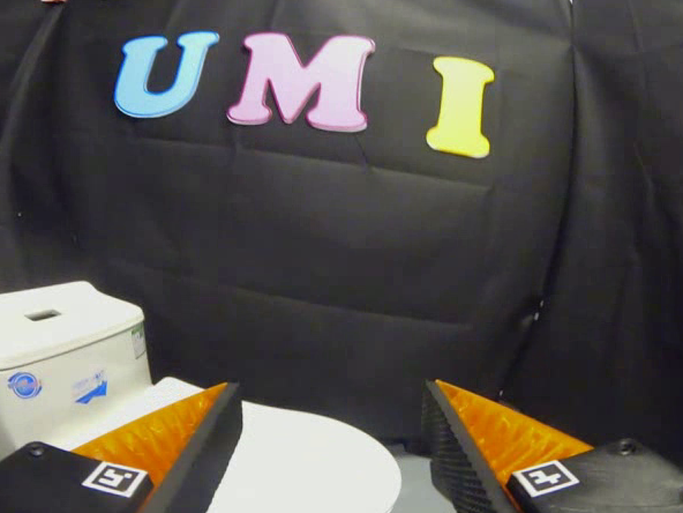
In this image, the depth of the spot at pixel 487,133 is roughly 36 inches.
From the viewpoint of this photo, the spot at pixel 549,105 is 35 inches away.
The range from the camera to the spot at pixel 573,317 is 34 inches.
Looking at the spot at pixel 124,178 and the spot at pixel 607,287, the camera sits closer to the spot at pixel 607,287.
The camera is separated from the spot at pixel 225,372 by 42 inches.
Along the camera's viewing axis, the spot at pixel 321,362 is 41 inches out.
